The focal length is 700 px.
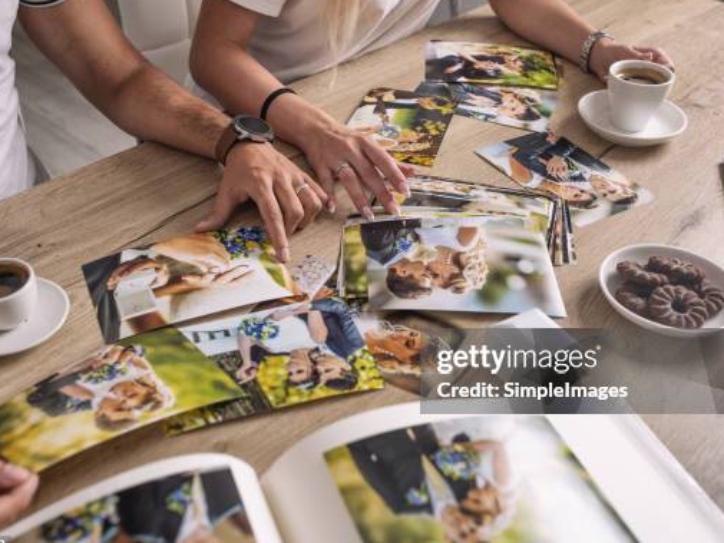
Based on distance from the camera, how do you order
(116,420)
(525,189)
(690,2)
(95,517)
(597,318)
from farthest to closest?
(690,2) > (525,189) > (597,318) > (116,420) > (95,517)

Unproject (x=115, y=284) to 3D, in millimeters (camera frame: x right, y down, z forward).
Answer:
(-276, 14, 771)

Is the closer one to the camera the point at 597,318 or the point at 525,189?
the point at 597,318

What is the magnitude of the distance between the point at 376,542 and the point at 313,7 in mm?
999

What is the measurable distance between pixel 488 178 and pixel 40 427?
643 mm

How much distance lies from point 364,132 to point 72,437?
0.62 metres

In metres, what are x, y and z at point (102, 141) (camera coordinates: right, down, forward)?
(-0.89, -0.45, 2.37)

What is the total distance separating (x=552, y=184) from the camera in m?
0.97

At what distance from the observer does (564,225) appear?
0.90 m

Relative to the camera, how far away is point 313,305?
0.76 m

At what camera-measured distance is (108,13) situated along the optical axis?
1.13 meters

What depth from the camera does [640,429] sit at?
649mm

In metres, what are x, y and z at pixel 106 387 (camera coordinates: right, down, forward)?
(-0.24, 0.11, 0.64)

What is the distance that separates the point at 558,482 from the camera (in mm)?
561

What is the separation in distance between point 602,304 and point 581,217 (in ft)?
0.55

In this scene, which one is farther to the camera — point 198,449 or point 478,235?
point 478,235

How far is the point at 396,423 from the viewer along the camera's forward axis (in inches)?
23.1

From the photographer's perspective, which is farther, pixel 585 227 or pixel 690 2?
pixel 690 2

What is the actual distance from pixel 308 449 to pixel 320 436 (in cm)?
1

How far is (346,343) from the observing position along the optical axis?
2.35 feet

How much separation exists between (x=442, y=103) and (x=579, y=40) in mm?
328

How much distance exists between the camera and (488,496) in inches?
21.3

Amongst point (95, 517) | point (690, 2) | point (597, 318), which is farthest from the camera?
point (690, 2)
